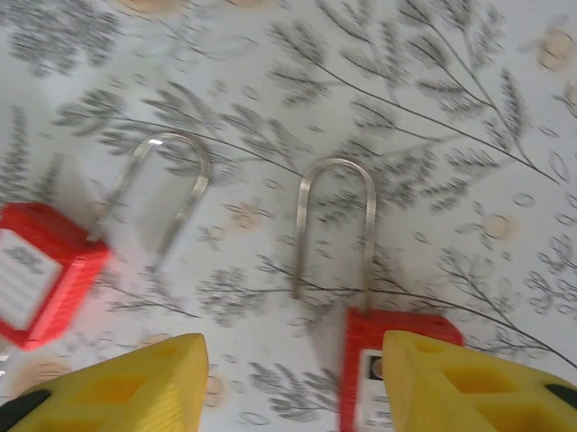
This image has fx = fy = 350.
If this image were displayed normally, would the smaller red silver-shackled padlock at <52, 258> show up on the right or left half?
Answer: Left
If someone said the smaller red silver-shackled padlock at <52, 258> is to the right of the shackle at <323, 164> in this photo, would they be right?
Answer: No
